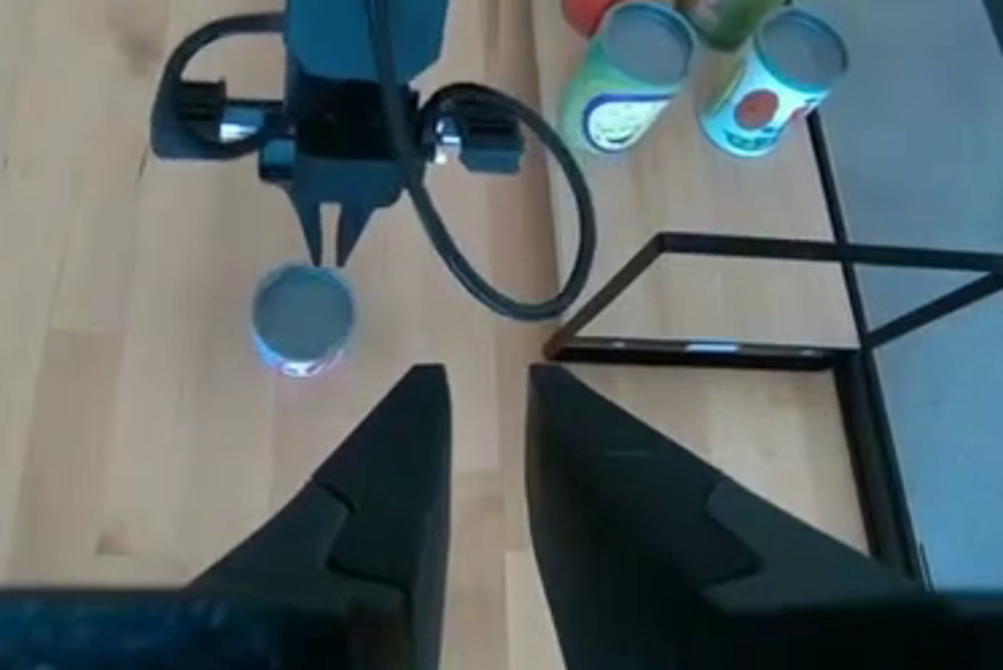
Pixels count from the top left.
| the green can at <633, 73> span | 10.3 centimeters |
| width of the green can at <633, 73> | 5.8 centimeters |
